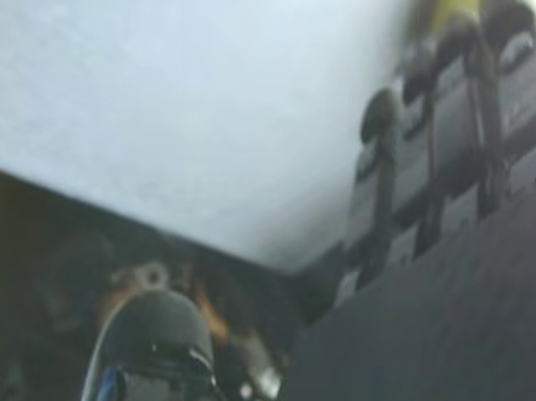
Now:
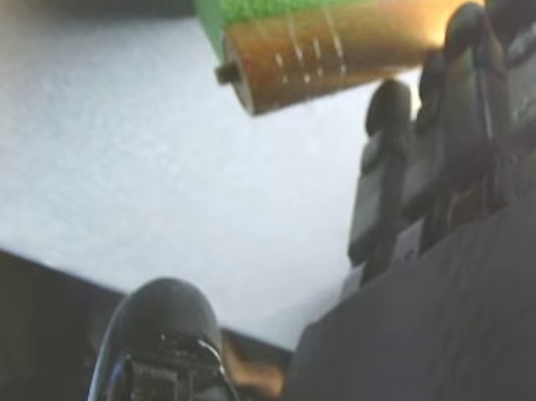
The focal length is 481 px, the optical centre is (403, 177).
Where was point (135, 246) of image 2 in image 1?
[48, 130]
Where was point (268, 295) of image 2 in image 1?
[205, 194]
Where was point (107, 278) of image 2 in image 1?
[22, 168]
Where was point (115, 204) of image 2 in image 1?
[16, 78]
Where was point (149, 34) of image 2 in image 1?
out of view
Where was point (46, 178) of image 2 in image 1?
out of view
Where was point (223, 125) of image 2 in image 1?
out of view
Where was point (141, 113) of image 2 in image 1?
out of view
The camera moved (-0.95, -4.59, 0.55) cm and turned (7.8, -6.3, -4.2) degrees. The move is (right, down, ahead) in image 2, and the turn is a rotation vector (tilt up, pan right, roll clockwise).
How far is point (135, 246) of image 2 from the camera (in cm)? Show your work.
Same point in image 1: (48, 130)
Lens distortion: small
With the camera's turn undone = (48, 130) rotated by (-7.8, 6.3, 4.2) degrees = (128, 175)
Shift in y = 175 - 246 = -71 px
Pixels from centre = 175 - 177 = -2 px
Depth = (focal length * move down - pixels from centre * move ahead) / shift = (481 * (-4.59) - (-2) * 0.55) / (-71) = (-2207.79 - (-1.1)) / (-71) = -2206.69 / (-71) = 31.1 cm
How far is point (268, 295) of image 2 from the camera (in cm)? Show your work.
Same point in image 1: (205, 194)
Lens distortion: small
With the camera's turn undone = (205, 194) rotated by (-7.8, 6.3, 4.2) degrees = (259, 246)
Shift in y = 246 - 295 = -49 px
Pixels from centre = 246 - 177 = 69 px
Depth = (focal length * move down - pixels from centre * move ahead) / shift = (481 * (-4.59) - 69 * 0.55) / (-49) = (-2207.79 - 37.95) / (-49) = -2245.74 / (-49) = 45.8 cm
